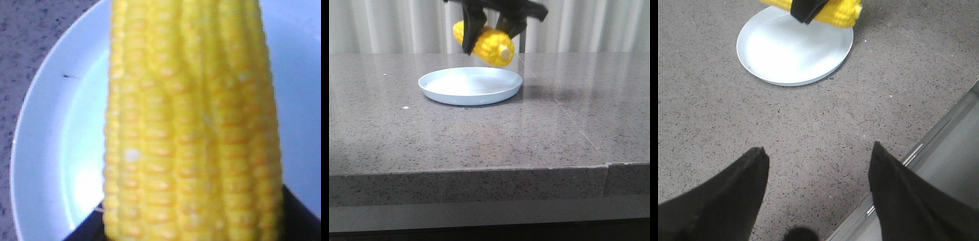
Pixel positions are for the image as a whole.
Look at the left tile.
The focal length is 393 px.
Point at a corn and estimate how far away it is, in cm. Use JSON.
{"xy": [194, 108], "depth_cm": 8.4}
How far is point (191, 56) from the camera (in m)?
0.088
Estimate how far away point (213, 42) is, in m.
0.089
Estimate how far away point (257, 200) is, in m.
0.085
